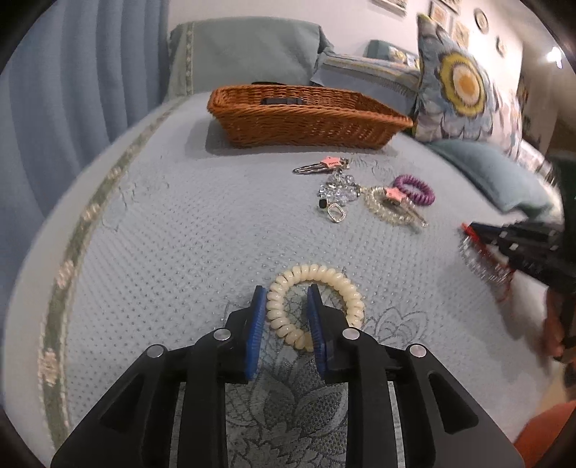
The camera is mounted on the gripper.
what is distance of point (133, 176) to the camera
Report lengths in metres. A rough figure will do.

Around 0.22 metres.

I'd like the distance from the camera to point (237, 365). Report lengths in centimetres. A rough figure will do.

The depth is 7 centimetres.

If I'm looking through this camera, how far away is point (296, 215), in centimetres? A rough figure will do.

Around 18 centimetres.

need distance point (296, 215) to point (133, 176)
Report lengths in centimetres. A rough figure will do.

About 21 centimetres apart.

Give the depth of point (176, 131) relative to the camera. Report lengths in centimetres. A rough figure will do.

I'd say 33 centimetres.

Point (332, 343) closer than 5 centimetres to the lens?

No.

